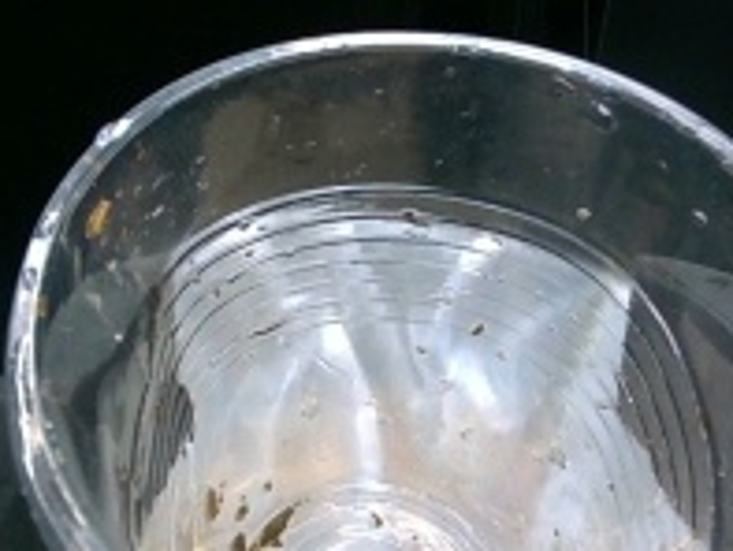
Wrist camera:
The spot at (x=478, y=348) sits 15.2 cm from the camera.
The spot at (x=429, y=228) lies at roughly 14.7 cm from the camera.
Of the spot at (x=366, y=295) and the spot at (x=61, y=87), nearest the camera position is the spot at (x=366, y=295).
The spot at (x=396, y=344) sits 15.7 cm from the camera.
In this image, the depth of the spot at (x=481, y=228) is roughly 14.4 cm.
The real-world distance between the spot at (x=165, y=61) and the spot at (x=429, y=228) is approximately 120.0 cm.
